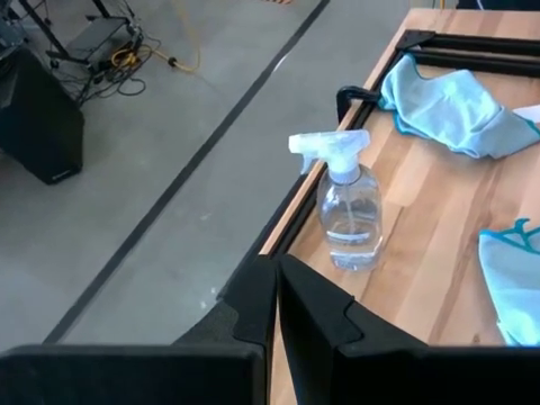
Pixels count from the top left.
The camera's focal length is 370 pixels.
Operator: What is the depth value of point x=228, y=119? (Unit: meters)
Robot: 2.156 m
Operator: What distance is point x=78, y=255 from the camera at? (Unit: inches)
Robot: 73.1 in
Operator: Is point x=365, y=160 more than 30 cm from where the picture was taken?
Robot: yes
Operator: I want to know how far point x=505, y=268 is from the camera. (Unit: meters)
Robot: 0.474 m
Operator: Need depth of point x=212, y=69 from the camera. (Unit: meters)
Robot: 2.494 m
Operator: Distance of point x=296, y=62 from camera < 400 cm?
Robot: yes
